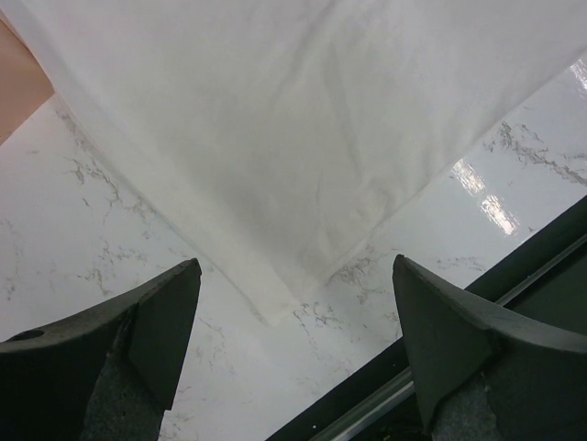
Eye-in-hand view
the white cloth at pixel column 276, row 124 ahead of fingertips along the approach axis (centimetres) = 15.1
TCP lateral offset to the white cloth at pixel column 276, row 124 (centimetres) = left by 1.5
